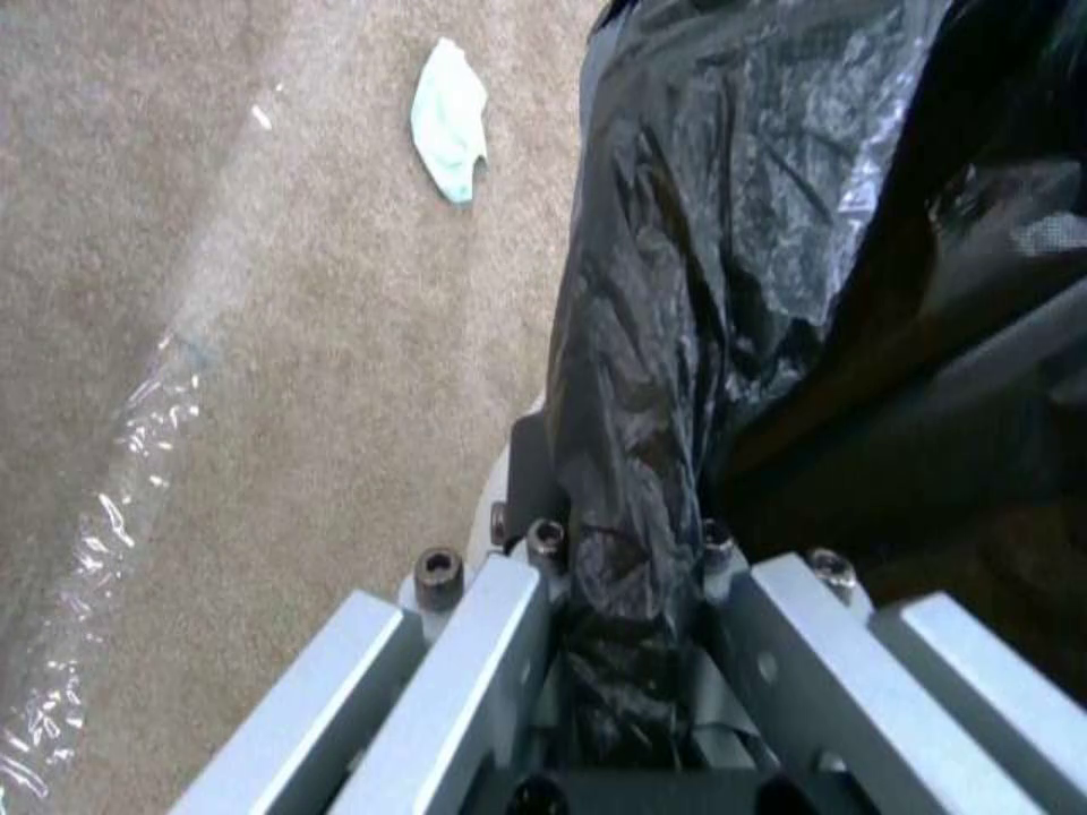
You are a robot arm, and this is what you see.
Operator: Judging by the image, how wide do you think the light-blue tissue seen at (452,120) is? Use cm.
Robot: About 7.2 cm.
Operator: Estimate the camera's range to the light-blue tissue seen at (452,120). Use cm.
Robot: About 51.6 cm.
